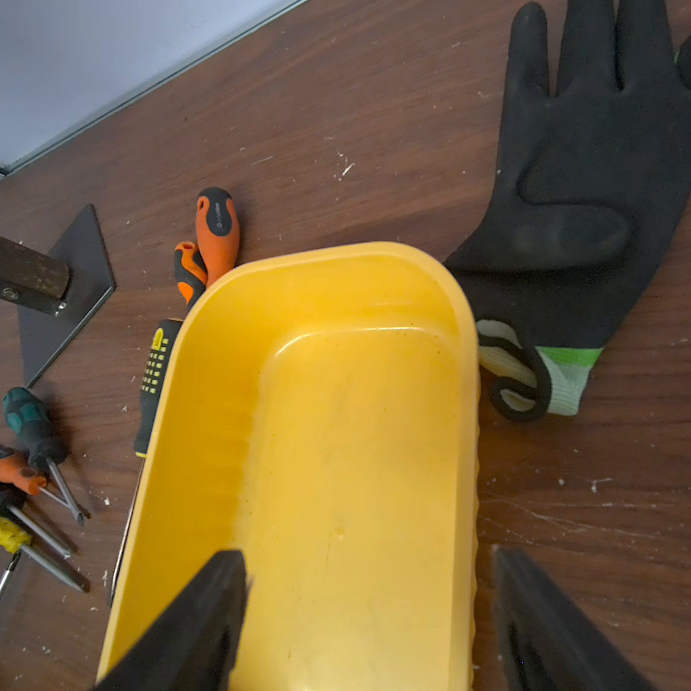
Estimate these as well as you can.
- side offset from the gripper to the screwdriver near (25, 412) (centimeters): left 30.8
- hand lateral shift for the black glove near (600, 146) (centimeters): right 11.3
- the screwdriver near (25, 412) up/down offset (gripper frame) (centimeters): down 13.1
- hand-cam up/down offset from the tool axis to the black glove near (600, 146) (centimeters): up 8.0
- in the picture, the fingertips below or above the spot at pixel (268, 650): above
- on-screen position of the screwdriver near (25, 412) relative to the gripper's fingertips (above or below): above
